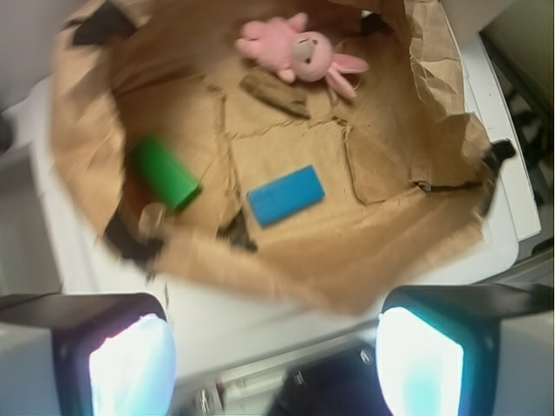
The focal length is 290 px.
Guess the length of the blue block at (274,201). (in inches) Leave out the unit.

2.4

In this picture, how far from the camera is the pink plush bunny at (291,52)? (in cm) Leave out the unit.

22.7

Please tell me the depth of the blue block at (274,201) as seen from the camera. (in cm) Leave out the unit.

24.3

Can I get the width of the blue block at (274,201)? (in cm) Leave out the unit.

3.2

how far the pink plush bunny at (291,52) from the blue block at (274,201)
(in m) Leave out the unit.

0.122

